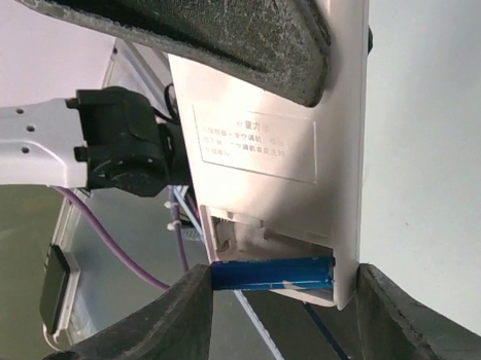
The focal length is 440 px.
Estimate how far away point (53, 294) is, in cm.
79.8
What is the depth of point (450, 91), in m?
0.299
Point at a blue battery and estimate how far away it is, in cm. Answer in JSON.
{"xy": [301, 274], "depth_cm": 12.7}
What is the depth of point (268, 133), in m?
0.111
